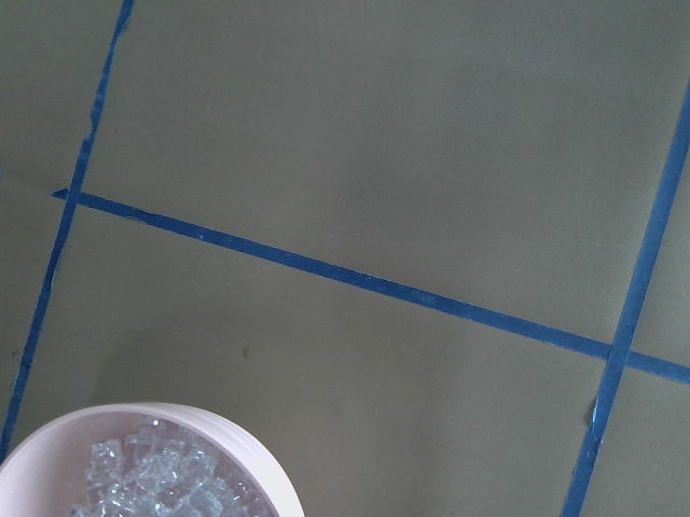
Measure how far the surface at (375, 205) and the surface at (316, 467) are from each other. (Unit: mm)

About 184 millimeters

Estimate the camera's range to the surface at (658, 152). (Unit: mm)

About 307 millimeters

Can you measure the surface at (670, 231) to the surface at (171, 57), in mm?

About 362 millimeters

Estimate the distance from the camera to the surface at (171, 57). (Unit: mm)

About 374 millimeters

Which has the lower depth value, the surface at (110, 367) or the surface at (670, 231)?

The surface at (670, 231)

Report the depth value at the surface at (375, 205). (Unit: mm)

About 340 millimeters

Give me the depth of the surface at (316, 467). (Unit: mm)

About 340 millimeters

